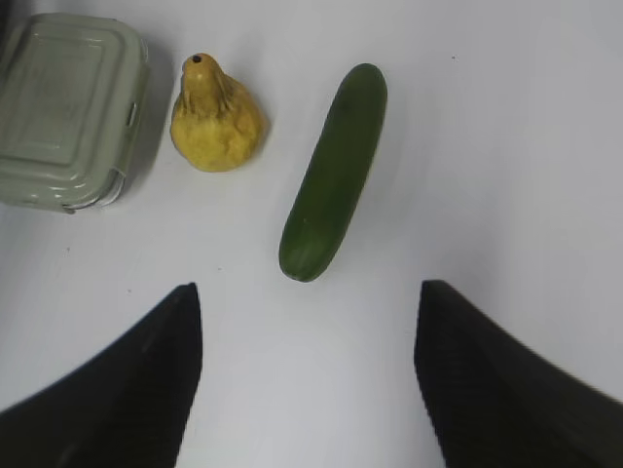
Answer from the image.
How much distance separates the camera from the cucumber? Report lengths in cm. 34.3 centimetres
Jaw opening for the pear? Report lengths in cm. 6.6 centimetres
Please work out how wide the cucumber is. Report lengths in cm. 4.3 centimetres
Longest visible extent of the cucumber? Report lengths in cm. 17.5 centimetres
